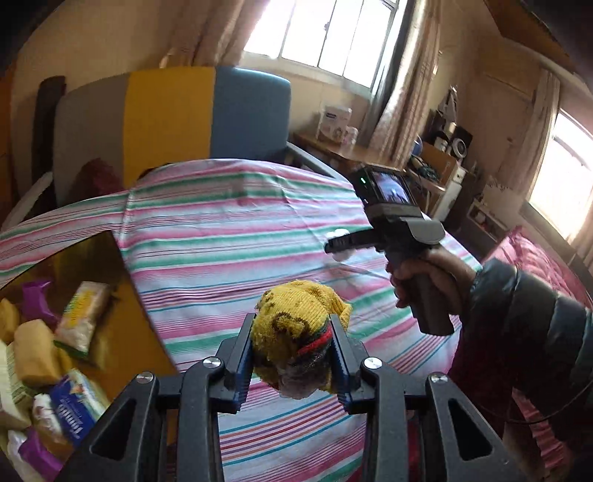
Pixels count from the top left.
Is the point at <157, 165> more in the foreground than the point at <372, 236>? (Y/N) N.
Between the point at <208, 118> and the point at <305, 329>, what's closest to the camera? point at <305, 329>
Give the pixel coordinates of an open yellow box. <122, 326>
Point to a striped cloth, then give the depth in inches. <230, 237>, 14.6 in
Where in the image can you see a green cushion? Not in frame.
